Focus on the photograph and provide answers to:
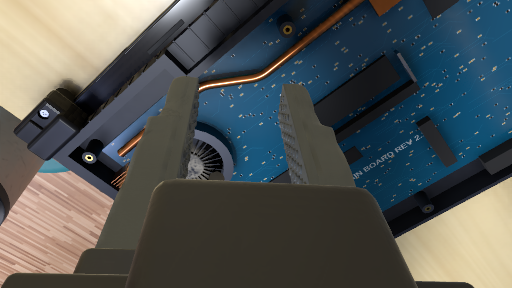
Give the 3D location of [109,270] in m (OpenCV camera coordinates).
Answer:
(-0.028, 0.024, 0.071)

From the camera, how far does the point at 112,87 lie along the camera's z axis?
0.236 metres

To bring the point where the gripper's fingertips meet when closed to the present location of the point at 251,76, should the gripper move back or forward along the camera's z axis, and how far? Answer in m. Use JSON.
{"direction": "forward", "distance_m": 0.052}

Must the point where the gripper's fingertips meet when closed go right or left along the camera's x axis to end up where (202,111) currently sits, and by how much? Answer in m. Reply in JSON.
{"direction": "left", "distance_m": 0.027}

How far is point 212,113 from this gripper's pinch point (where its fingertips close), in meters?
0.077

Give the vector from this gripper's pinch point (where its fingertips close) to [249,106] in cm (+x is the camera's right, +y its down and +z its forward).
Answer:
(0.3, -0.3, 7.3)

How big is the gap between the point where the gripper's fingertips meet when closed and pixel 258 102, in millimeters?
72

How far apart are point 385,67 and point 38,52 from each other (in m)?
0.215

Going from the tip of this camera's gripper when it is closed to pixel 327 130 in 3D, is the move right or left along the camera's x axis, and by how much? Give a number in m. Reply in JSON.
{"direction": "right", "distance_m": 0.033}

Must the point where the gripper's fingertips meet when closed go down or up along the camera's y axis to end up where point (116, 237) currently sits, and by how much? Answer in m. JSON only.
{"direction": "down", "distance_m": 0.042}

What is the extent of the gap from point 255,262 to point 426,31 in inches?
8.66

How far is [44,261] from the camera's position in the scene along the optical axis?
1602mm

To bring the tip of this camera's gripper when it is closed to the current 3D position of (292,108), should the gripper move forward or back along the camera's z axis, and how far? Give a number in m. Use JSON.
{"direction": "back", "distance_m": 0.023}

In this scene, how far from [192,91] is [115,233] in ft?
0.255

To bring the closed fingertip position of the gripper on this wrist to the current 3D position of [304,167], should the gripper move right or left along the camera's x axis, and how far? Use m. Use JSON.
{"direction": "right", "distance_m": 0.022}

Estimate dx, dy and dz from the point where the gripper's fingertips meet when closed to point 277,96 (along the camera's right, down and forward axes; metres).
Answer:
(0.021, -0.009, 0.070)

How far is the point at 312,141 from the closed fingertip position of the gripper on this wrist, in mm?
55

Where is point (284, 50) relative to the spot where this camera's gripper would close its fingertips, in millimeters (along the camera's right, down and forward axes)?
(24, -35, 53)

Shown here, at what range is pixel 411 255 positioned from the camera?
35.7 centimetres

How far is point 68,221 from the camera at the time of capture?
58.29 inches
